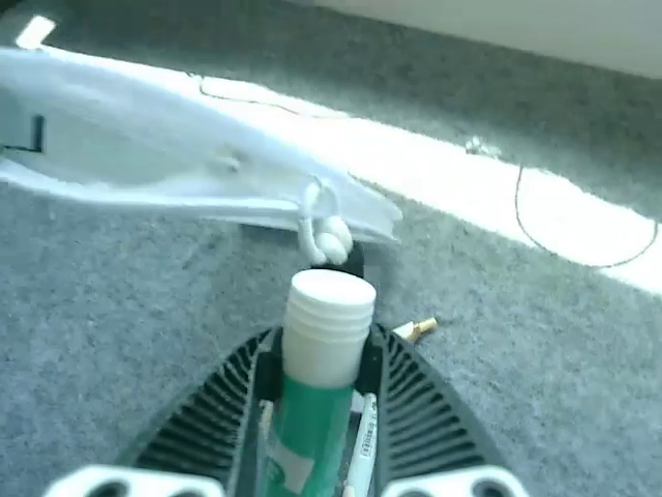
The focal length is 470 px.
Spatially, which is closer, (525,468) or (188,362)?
(525,468)

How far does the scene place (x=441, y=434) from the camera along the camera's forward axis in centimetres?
8.7

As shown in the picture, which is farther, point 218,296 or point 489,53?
point 489,53

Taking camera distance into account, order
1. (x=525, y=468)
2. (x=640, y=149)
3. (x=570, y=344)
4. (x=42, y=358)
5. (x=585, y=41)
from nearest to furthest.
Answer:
(x=525, y=468) → (x=570, y=344) → (x=42, y=358) → (x=640, y=149) → (x=585, y=41)

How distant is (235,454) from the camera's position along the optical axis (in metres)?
0.08

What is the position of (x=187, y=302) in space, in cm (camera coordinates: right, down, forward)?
(-10.9, 3.8, 32.8)

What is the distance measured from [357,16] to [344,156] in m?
0.19

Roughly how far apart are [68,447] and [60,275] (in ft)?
0.43

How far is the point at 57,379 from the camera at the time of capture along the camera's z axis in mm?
308

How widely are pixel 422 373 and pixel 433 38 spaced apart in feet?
1.39

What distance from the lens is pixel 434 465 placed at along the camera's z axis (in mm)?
80

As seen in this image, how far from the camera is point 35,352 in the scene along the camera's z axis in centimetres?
32.1

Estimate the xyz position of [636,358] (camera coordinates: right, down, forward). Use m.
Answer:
(0.173, 0.065, 0.275)

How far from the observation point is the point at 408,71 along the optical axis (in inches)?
16.98

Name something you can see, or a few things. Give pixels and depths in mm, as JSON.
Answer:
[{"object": "glue stick", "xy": [322, 357], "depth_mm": 113}]

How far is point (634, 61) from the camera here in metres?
0.39

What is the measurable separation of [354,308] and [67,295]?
308mm

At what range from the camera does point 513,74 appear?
41.5 centimetres
